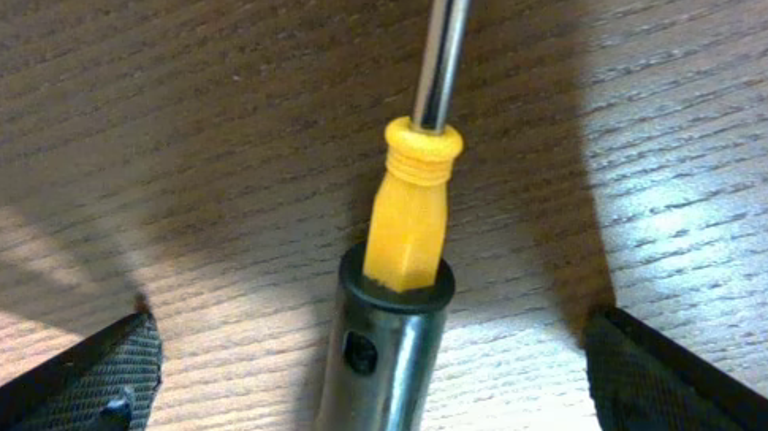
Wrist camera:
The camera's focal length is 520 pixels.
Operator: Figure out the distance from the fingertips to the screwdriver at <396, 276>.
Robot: 2.5 cm
